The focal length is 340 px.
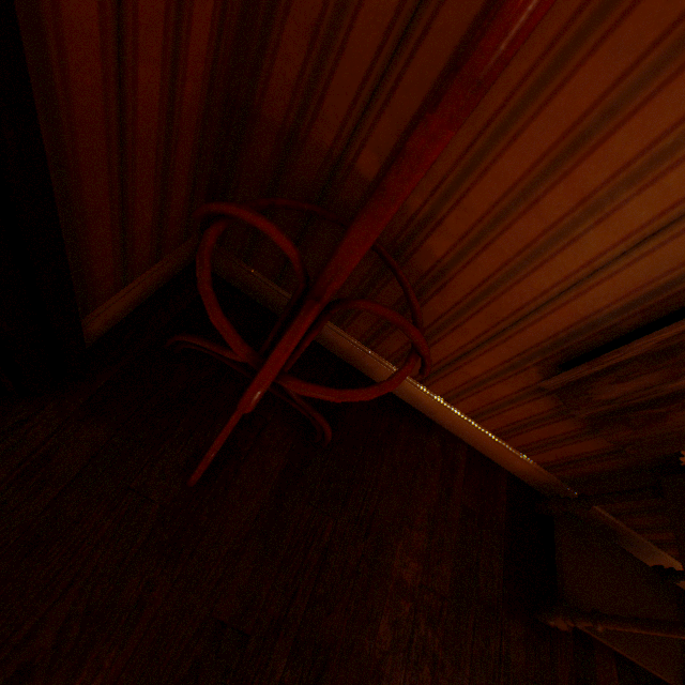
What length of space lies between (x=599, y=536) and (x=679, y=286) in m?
1.36

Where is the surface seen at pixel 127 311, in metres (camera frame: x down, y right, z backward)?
(-0.12, -0.81, -1.29)

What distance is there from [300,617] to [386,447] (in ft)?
2.29

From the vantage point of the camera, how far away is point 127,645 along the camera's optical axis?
893 millimetres

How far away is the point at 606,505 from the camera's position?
1766 millimetres

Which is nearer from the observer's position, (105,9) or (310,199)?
(105,9)

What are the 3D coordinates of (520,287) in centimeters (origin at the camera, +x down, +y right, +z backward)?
(-18, 58, -112)

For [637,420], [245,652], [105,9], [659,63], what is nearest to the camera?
[105,9]

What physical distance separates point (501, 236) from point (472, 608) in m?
1.43

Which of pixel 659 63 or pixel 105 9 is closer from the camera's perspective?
pixel 105 9

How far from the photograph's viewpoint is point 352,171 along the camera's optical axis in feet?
3.47

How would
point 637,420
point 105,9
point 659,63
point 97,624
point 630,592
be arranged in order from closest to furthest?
point 105,9, point 659,63, point 97,624, point 637,420, point 630,592

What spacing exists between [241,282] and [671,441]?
1762 millimetres

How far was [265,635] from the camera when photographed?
40.7 inches

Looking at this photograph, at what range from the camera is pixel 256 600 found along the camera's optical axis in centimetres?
106

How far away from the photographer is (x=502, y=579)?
150 centimetres

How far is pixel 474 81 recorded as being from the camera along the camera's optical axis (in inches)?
17.9

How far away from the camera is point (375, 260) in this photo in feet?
4.10

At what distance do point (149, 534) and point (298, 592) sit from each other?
20.0 inches

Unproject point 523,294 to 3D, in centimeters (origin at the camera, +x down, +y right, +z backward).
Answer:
(-16, 60, -114)

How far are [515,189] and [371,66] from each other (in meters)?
0.49

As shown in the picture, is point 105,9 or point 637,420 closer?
point 105,9

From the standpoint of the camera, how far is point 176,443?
46.2 inches
